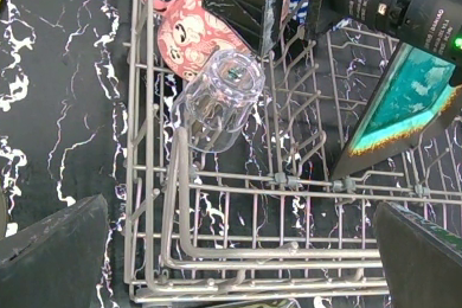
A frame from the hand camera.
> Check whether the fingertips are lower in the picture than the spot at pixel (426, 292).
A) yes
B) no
B)
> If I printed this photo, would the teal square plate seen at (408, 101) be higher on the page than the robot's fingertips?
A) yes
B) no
A)
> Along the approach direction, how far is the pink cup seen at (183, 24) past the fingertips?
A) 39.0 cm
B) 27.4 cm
B)
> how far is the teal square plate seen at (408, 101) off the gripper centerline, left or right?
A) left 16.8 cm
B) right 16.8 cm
B)
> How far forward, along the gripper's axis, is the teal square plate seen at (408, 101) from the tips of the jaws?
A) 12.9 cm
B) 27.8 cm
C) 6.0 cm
B)
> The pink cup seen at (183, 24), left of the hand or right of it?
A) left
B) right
A)
